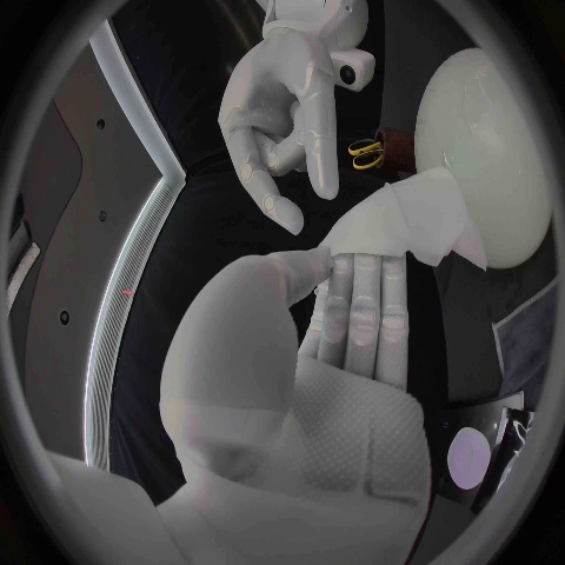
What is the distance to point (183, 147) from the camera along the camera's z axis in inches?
42.10

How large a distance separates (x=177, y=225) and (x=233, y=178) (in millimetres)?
537

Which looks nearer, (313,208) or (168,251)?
(313,208)

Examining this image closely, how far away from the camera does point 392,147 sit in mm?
253

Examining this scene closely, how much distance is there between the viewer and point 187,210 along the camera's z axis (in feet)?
3.583

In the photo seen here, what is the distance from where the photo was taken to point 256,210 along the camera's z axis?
0.864 metres

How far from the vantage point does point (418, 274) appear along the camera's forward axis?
513 millimetres

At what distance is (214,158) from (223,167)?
0.140m

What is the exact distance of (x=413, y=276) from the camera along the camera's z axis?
519 millimetres

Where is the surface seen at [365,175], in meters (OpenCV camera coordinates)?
(0.461, -0.491, 0.768)

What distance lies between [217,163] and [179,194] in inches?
17.45

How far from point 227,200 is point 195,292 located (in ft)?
1.720

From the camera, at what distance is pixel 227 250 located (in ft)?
2.704

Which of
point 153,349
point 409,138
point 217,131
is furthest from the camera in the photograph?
point 217,131

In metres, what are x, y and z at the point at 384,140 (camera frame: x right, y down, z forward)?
(0.215, -0.247, 0.254)

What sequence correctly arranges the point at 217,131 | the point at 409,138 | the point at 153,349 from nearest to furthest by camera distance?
1. the point at 409,138
2. the point at 153,349
3. the point at 217,131

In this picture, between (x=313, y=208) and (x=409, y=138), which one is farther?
(x=313, y=208)

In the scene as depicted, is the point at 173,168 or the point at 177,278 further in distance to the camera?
the point at 173,168

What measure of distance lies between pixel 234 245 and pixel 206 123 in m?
0.894

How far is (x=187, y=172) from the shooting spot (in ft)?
4.149

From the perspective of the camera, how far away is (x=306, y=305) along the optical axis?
609mm

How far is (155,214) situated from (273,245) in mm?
1146

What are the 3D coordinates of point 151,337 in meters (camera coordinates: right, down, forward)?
(-0.838, 0.271, 0.781)
